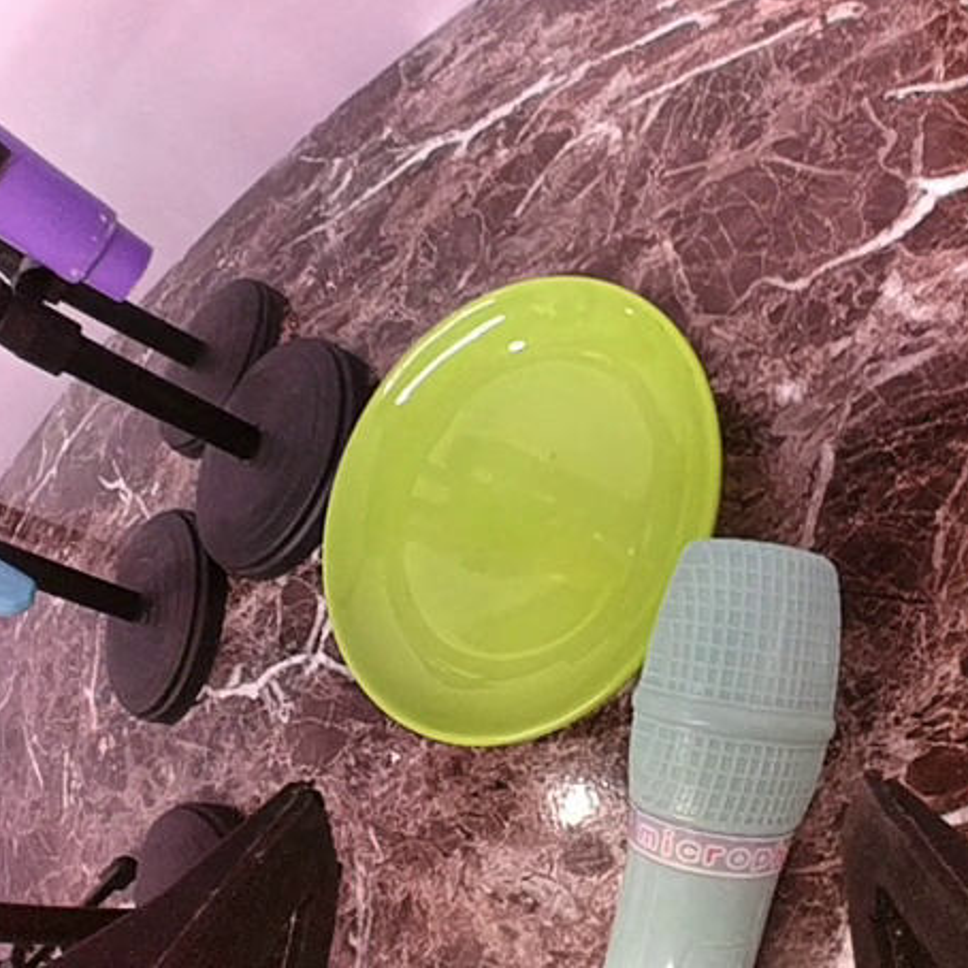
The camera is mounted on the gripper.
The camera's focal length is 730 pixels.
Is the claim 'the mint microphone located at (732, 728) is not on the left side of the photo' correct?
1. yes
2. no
1
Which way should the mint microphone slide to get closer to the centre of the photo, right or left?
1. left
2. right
1
